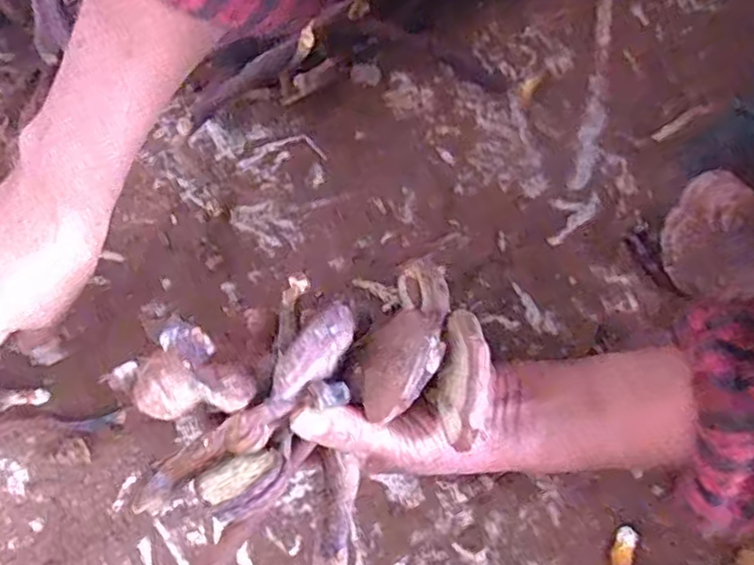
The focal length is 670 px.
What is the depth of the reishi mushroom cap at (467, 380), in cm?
28.7
